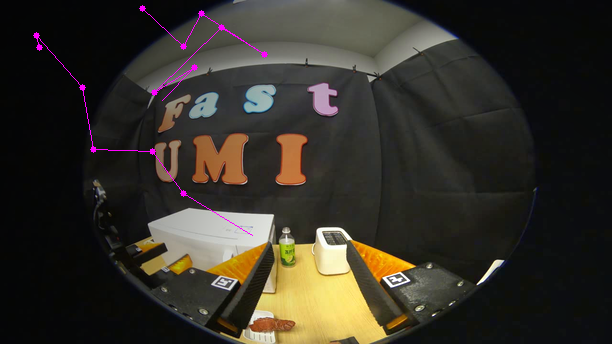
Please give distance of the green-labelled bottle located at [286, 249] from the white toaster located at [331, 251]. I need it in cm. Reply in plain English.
A straight line from the green-labelled bottle located at [286, 249] to the white toaster located at [331, 251] would be 17.0cm long.
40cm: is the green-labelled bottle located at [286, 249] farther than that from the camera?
Yes
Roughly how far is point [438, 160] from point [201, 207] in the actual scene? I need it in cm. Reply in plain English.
The 3D distance between point [438, 160] and point [201, 207] comes to 130.2cm.
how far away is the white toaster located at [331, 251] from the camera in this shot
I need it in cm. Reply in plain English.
The white toaster located at [331, 251] has a depth from the camera of 43.7cm.
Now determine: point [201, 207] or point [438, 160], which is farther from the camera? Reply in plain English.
Of point [201, 207] and point [438, 160], the one with the larger depth is point [201, 207].
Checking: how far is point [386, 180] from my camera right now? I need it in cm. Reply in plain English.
Seen from the camera, point [386, 180] lies at a depth of 85.4cm.
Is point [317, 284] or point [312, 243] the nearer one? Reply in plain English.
Depth-wise, of point [317, 284] and point [312, 243], the nearer is point [317, 284].
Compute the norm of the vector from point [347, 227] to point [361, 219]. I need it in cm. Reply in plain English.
The estimated distance from point [361, 219] to point [347, 227] is 10.1cm.
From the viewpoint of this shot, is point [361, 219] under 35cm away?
No
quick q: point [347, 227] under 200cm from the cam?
Yes
